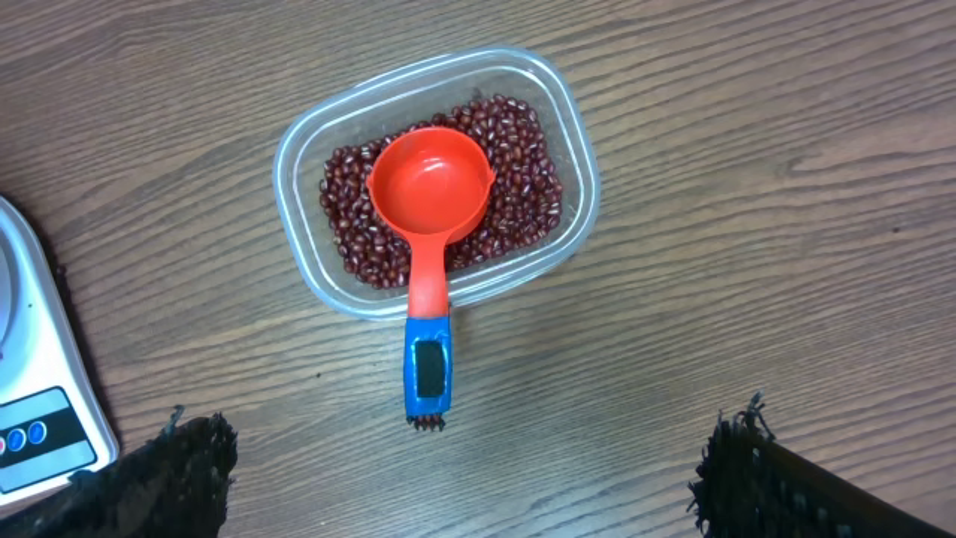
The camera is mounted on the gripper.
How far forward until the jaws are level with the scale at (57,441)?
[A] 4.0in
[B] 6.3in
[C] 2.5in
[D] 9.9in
[B] 6.3in

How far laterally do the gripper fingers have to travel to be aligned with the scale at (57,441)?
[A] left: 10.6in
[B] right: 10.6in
[A] left: 10.6in

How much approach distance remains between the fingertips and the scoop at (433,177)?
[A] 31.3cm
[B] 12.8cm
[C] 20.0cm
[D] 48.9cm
[C] 20.0cm

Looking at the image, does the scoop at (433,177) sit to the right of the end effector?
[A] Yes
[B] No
[B] No

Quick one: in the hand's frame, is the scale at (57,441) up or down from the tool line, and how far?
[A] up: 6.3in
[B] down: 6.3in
[B] down: 6.3in

